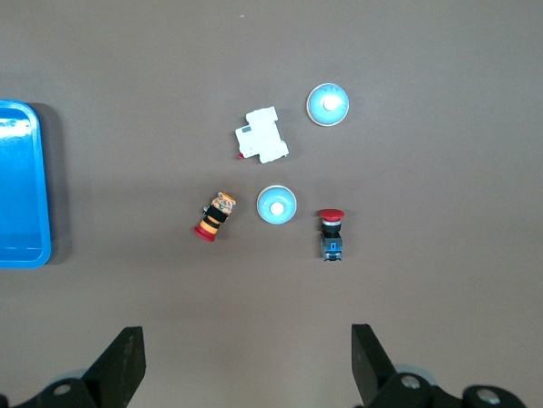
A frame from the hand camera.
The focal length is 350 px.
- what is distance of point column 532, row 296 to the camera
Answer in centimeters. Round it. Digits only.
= 61
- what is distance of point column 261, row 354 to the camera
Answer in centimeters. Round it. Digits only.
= 63
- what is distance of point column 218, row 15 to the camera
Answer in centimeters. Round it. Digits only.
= 52
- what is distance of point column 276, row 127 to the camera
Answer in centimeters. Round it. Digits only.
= 55
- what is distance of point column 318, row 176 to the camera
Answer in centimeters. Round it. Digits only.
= 57
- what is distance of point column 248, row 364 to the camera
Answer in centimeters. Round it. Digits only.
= 63
